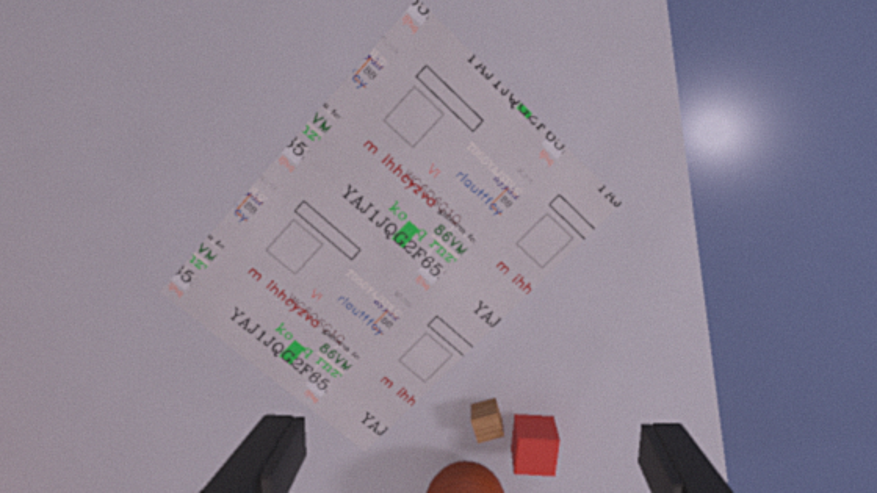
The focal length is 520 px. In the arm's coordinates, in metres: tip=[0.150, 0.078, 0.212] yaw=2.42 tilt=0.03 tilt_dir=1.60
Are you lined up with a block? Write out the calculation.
Block: pixel (486, 420)
Going straight down, the gripper lands at: (470, 200)
Gap right in the picture ≈ 0.014 m
Gap up in the picture ≈ -0.172 m
Picture right, in the arm's axes = (cos(yaw), sin(yaw)) = (cos(2.42), sin(2.42)) = (-0.751, 0.661)
Picture up, in the arm's axes = (-sin(yaw), cos(yaw)) = (-0.661, -0.751)
Move = gap right × picture right + gap up × picture up = 0.014 × (-0.751, 0.661) + (-0.172) × (-0.661, -0.751) = (0.103, 0.138) m
New position = tip + move = (0.150, 0.078) + (0.103, 0.138) = (0.253, 0.216) m
Distance to move = √(0.103² + 0.138²) = 0.172 m
Lined up (within 0.02 m)? 0.172 ≥ 0.02, so no
